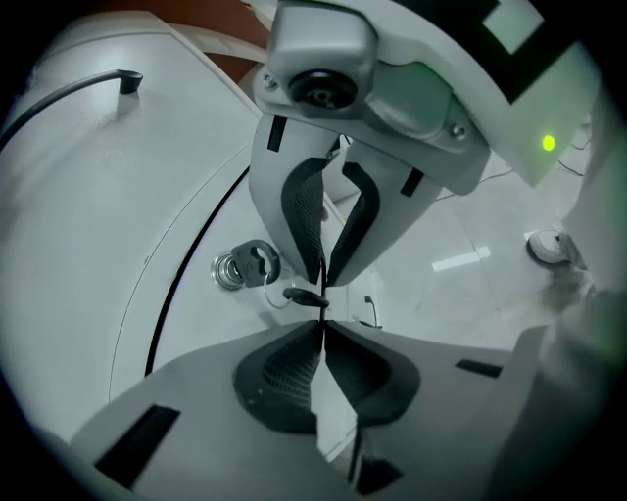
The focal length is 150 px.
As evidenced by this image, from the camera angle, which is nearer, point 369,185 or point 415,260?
point 369,185

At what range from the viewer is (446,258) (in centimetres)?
34.7

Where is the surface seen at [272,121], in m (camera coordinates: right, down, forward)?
(-0.026, -0.074, 0.068)

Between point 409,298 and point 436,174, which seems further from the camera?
point 409,298

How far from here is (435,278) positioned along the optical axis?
34.8 cm

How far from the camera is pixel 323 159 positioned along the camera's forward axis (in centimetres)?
8.2

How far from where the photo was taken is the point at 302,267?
5.14 inches

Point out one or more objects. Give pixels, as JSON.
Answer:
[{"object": "dark bar handle", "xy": [77, 85]}, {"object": "round lock", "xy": [226, 270]}]

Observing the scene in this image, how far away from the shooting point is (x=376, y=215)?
92 millimetres

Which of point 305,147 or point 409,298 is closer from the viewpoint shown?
point 305,147

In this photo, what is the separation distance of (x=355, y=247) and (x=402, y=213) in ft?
0.133

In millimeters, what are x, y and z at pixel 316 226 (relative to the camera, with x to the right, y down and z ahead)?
(0, -21, 130)

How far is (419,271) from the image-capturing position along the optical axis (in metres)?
0.379

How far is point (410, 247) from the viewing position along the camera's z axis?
0.416 metres

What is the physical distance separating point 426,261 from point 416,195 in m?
0.406

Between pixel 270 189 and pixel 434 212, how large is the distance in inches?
20.60

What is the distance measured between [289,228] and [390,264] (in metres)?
0.411

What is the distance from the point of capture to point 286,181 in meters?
0.094
